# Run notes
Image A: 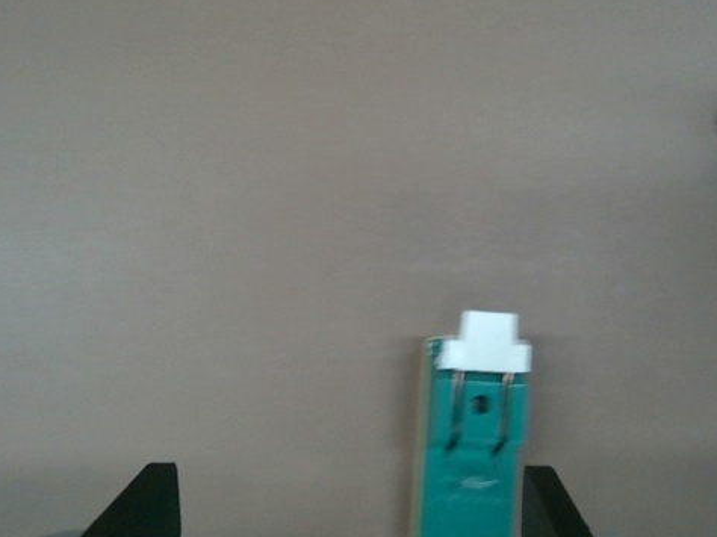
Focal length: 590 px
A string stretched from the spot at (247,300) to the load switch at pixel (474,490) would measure 0.15 m.
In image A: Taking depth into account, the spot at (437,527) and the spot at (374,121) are 0.21 m apart.
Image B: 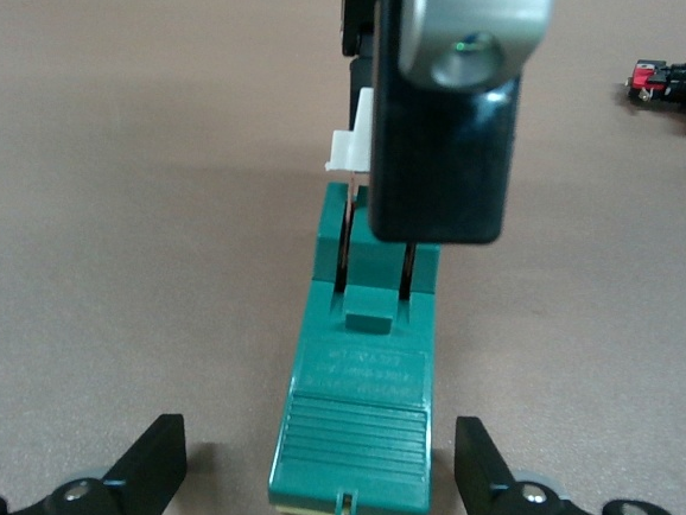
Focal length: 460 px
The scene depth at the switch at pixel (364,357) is 0.14 m.
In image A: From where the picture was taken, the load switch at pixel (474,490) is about 0.27 m away.
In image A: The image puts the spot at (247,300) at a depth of 0.31 m.
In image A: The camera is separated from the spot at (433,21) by 0.34 m.
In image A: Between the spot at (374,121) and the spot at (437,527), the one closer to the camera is the spot at (437,527).
